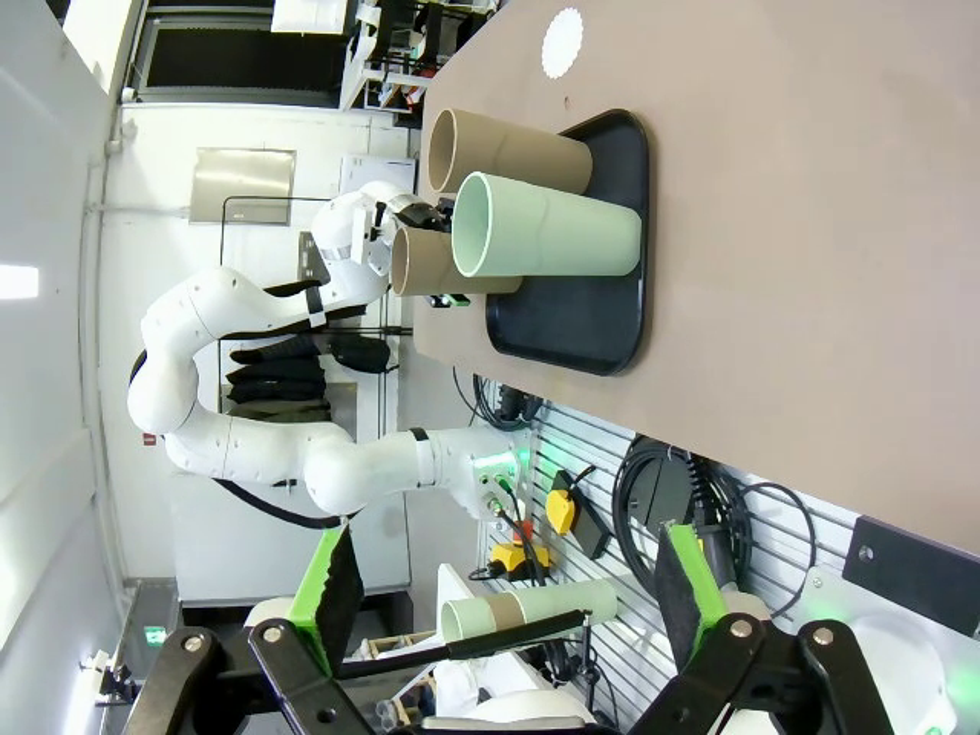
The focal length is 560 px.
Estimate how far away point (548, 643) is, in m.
0.89
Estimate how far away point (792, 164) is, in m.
0.33
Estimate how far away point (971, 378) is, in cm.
22.2
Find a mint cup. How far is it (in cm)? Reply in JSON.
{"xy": [515, 228], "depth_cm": 41.9}
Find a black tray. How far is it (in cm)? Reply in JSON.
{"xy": [579, 322], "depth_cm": 58.9}
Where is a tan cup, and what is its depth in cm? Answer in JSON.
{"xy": [467, 141], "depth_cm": 48.1}
